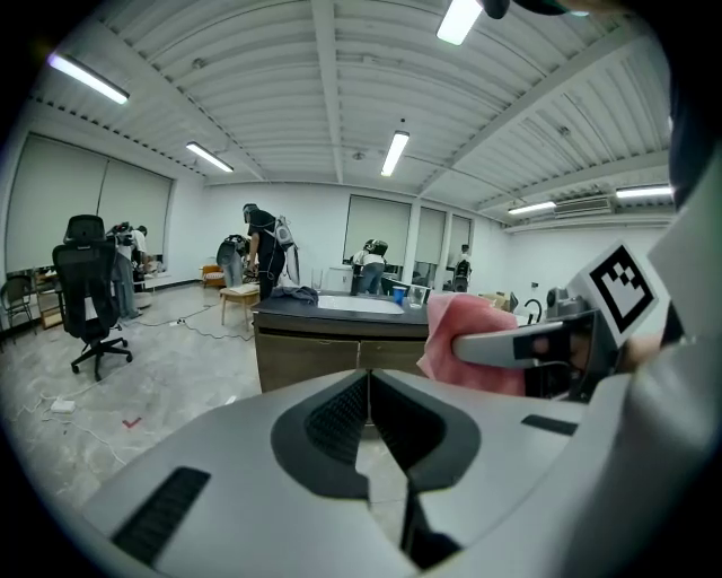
Question: From the camera, how far is the cabinet located at (327,352)? Use a full sentence.
Answer: Measured from the camera, the cabinet located at (327,352) is 0.60 metres away.

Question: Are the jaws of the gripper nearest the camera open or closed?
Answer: The jaws look closed, with their tips touching.

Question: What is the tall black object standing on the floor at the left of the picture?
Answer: It is an office chair on a wheeled base.

Question: Which one's nearer, the surface at (275,155) or the surface at (352,236)? Use a full sentence.
Answer: In the comparison between the surface at (275,155) and the surface at (352,236), the closer to the camera is the surface at (275,155).

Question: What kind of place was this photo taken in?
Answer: A large indoor room with white walls

Question: Could you estimate how far the surface at (443,393) is from the camera? Use a full sentence.
Answer: Measured from the camera, the surface at (443,393) is 0.07 metres away.

Question: At what distance from the camera does the surface at (389,174) appear? Use a full sentence.
Answer: The surface at (389,174) appears at a camera distance of 2.69 metres.

